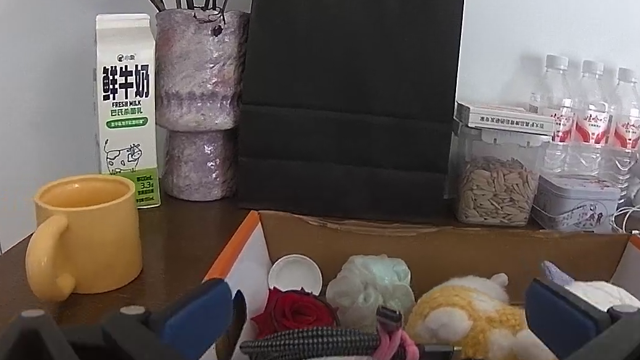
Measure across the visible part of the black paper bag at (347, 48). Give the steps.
Physical size: about 24.7 cm
Edge pixels: (249, 40), (458, 59)
Size in the image = sqrt((458 - 249)^2 + (59 - 40)^2) = 210 px
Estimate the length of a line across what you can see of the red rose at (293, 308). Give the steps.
Physical size: about 4.7 cm
Edge pixels: (256, 315), (326, 302)
Size in the image = sqrt((326 - 256)^2 + (315 - 302)^2) = 71 px
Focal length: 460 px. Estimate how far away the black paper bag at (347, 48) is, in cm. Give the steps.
Distance = focal length * physical size / size in the image = 460 * 24.7 / 210 = 54.1 cm
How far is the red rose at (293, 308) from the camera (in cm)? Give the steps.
Distance = focal length * physical size / size in the image = 460 * 4.7 / 71 = 30.5 cm
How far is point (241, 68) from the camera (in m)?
0.543
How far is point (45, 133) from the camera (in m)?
0.632
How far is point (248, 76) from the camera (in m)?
0.526
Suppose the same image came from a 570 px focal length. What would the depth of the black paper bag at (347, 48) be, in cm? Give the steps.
Distance = focal length * physical size / size in the image = 570 * 24.7 / 210 = 67.0 cm
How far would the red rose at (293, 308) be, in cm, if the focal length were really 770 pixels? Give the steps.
Distance = focal length * physical size / size in the image = 770 * 4.7 / 71 = 51.0 cm
